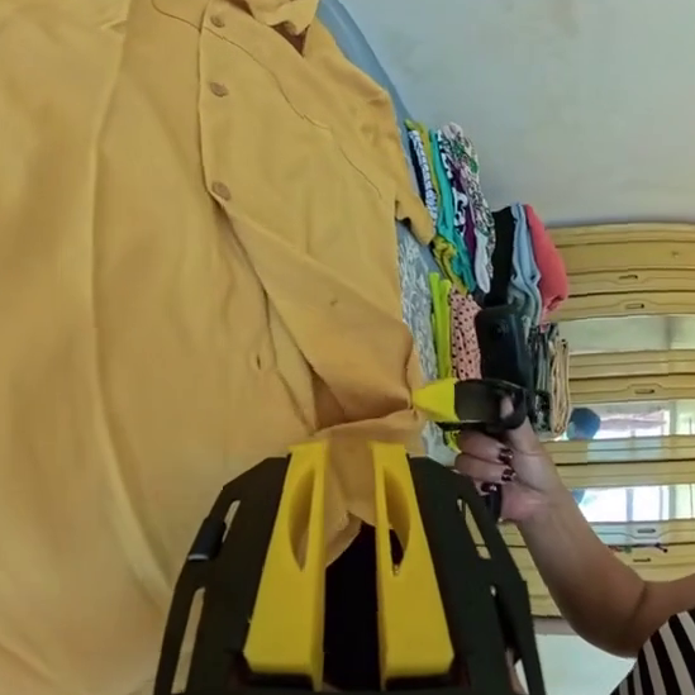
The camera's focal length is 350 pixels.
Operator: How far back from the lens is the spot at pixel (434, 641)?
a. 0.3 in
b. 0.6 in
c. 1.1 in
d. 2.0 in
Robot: d
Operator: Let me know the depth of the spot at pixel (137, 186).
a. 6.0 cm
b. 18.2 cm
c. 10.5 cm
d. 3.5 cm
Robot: b
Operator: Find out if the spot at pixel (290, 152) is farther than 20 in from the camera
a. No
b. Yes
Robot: a
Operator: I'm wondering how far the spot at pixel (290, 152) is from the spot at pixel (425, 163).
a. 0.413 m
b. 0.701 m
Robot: b
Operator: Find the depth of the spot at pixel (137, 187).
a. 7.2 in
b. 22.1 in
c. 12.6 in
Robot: a
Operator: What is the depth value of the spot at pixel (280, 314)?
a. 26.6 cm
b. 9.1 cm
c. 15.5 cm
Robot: a
